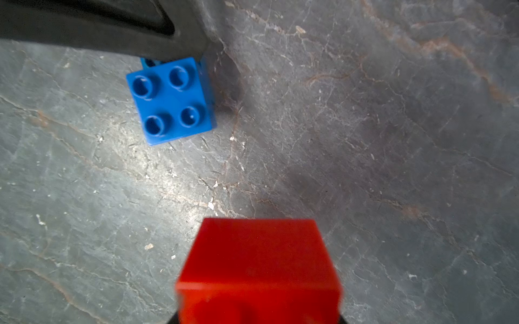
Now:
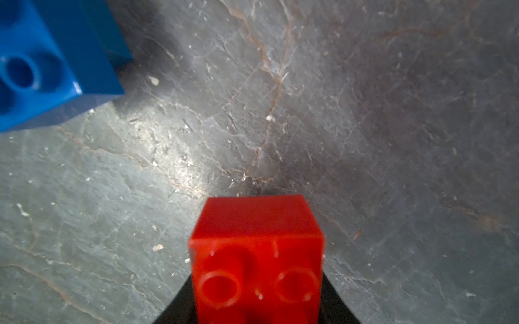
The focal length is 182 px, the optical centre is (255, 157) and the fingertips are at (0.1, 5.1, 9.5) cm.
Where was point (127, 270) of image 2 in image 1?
[123, 269]
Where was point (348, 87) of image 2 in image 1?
[286, 114]
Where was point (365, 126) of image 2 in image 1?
[303, 141]
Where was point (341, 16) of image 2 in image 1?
[276, 68]
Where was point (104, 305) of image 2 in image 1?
[101, 303]
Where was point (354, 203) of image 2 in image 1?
[303, 201]
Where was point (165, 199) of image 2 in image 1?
[155, 205]
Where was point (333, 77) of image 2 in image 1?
[275, 108]
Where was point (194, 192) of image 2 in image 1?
[178, 197]
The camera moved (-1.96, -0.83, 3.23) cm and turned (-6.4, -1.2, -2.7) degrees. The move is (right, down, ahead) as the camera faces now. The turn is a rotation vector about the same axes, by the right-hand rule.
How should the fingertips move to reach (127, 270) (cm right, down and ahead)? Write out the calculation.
Same point in image 1: (123, 269)
Lens distortion: small
With the camera's turn undone = (123, 269) rotated by (6.4, 1.2, 2.7) degrees = (132, 236)
Parallax in y = 236 − 270 = -34 px
Pixels from centre = 236 − 157 = 79 px
Depth = (focal length × move down − pixels from centre × move ahead) / parallax = (182 × (-0.83) − 79 × 3.23) / (-34) = (-151.06 − 255.17) / (-34) = -406.23 / (-34) = 11.9 cm
Right of the camera ≈ -8.4 cm
Down from the camera ≈ 6.9 cm
Offset = (right, down, depth) − fingertips = (-8.4, 6.9, 11.9) − (0.1, 5.1, 9.5) = (-8.5, 1.8, 2.4) cm
Between the fingers? no
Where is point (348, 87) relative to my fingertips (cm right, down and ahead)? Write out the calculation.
Same point in image 1: (286, 114)
Lens distortion: small
With the camera's turn undone = (286, 114) rotated by (6.4, 1.2, 2.7) degrees = (294, 93)
Parallax in x = 294 − 348 = -54 px
Pixels from centre = 294 − 255 = 39 px
Depth = (focal length × move right − pixels from centre × move ahead) / parallax = (182 × (-1.96) − 39 × 3.23) / (-54) = (-356.72 − 125.97) / (-54) = -482.69 / (-54) = 8.9 cm
Right of the camera ≈ 4.5 cm
Down from the camera ≈ -3.2 cm
Offset = (right, down, depth) − fingertips = (4.5, -3.2, 8.9) − (0.1, 5.1, 9.5) = (4.4, -8.3, -0.6) cm
Between the fingers? no
